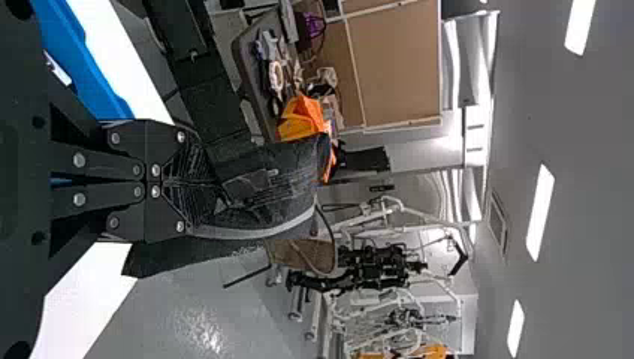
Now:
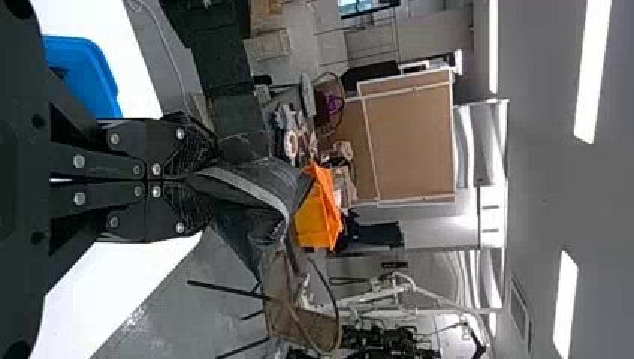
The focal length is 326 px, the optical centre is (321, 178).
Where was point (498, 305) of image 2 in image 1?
[478, 218]
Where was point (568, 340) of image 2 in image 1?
[540, 243]
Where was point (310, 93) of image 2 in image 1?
[290, 16]
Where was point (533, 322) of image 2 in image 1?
[509, 230]
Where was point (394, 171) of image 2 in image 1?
[379, 96]
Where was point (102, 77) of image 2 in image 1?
[62, 16]
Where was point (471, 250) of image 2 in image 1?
[454, 169]
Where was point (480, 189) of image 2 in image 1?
[466, 109]
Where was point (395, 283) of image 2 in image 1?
[384, 206]
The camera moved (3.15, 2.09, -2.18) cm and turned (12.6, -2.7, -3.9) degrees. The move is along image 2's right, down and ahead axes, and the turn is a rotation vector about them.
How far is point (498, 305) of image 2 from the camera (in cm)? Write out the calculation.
Match in image 1: (478, 218)
Lens distortion: small
Without the rotation = (478, 218) rotated by (-12.6, 2.7, 3.9) degrees = (501, 308)
Disparity in x = 501 − 498 = 3 px, too small to triangulate
Depth by eye ≈ 515.8 cm
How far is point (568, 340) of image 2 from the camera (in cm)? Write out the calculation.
Match in image 1: (540, 243)
Lens distortion: small
Without the rotation = (540, 243) rotated by (-12.6, 2.7, 3.9) degrees = (574, 344)
Disparity in x = 574 − 568 = 6 px, too small to triangulate
Depth by eye ≈ 328.4 cm
